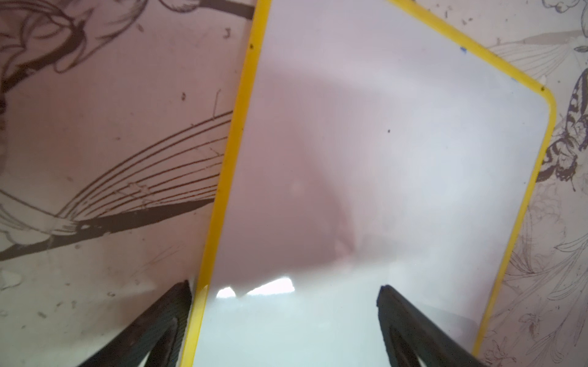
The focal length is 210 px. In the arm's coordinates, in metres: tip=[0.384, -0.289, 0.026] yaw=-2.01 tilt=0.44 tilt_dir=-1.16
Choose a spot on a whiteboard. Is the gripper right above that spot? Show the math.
Whiteboard: pixel (395, 138)
Spot straight below the gripper: (277, 279)
Gap right in the picture ≈ 0.067 m
Gap up in the picture ≈ 0.068 m
Picture right, in the arm's axes = (cos(yaw), sin(yaw)) = (cos(-2.01), sin(-2.01)) = (-0.425, -0.905)
Picture up, in the arm's axes = (-sin(yaw), cos(yaw)) = (0.905, -0.425)
Move = gap right · picture right + gap up · picture up = 0.067 · (-0.425, -0.905) + 0.068 · (0.905, -0.425) = (0.033, -0.090) m
Goal = tip + move = (0.384, -0.289) + (0.033, -0.090) = (0.417, -0.379) m
Length of the move = √(0.033² + (-0.090)²) = 0.096 m
Lined up (within 0.02 m)? 0.096 ≥ 0.02, so no
